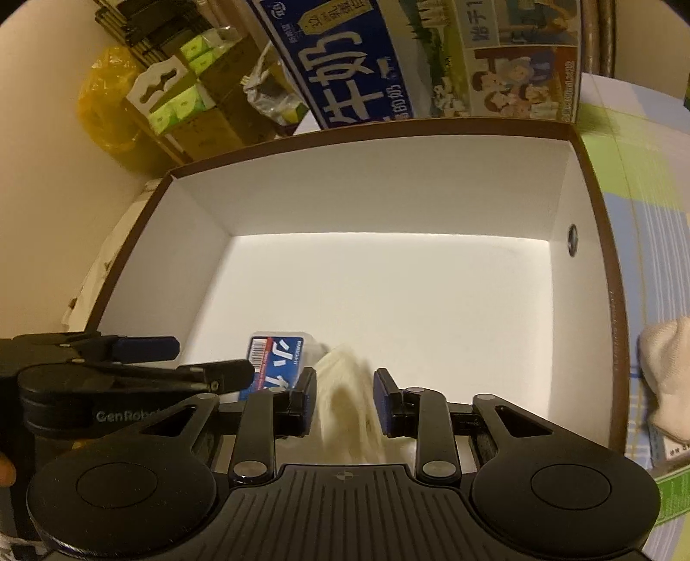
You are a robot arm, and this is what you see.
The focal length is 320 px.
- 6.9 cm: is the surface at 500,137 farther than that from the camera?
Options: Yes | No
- Yes
